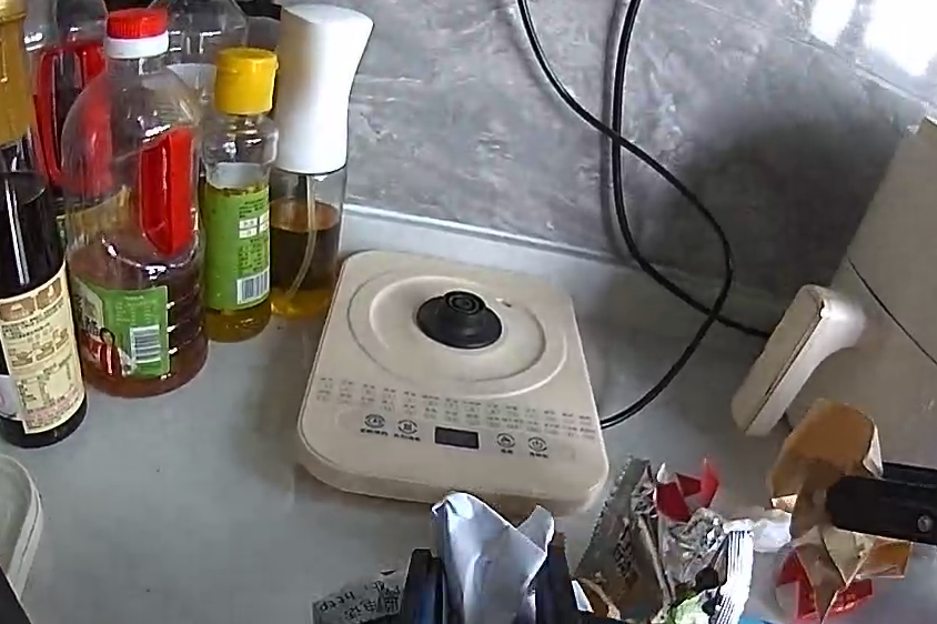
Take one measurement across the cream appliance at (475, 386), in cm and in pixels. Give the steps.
Physical size ≈ 16.7 cm
Edge pixels: (314, 363), (592, 403)
Size in pixels = √((592 − 314)² + (403 − 363)²) = 281 px
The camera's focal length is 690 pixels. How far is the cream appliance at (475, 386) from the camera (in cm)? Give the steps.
Depth = focal length × physical size ÷ size in pixels = 690 × 16.7 ÷ 281 = 41.0 cm
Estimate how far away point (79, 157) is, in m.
0.281
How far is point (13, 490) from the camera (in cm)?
27.8
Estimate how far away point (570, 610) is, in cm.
10.0
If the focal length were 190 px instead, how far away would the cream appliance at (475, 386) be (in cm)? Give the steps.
Depth = focal length × physical size ÷ size in pixels = 190 × 16.7 ÷ 281 = 11.3 cm
